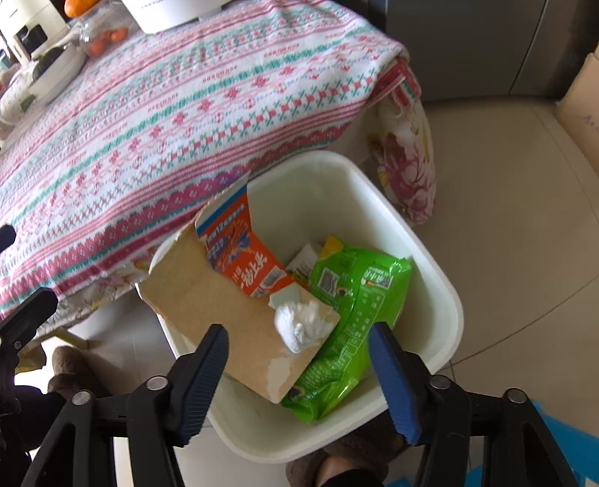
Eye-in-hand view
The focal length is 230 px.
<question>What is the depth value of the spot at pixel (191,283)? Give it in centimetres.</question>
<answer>21.5cm</answer>
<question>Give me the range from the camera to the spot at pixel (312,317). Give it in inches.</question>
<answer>8.8in</answer>
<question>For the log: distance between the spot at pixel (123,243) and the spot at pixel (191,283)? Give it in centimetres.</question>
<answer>7.8cm</answer>
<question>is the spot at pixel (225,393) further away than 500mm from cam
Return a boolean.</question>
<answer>false</answer>
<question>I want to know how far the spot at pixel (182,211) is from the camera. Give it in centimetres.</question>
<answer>20.7cm</answer>
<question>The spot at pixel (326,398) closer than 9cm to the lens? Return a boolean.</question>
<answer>false</answer>
